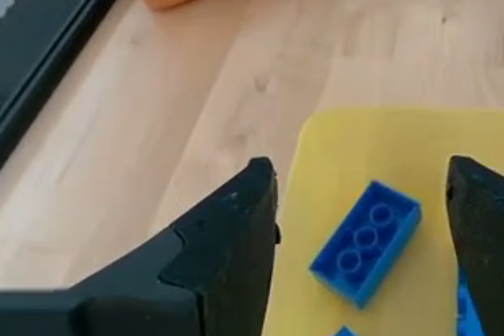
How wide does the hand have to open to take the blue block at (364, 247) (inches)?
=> 1.4
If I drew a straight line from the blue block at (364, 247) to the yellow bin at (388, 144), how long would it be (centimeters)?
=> 5.9
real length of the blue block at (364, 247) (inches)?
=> 2.6
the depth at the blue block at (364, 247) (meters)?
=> 0.282
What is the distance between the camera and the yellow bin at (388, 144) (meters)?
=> 0.301
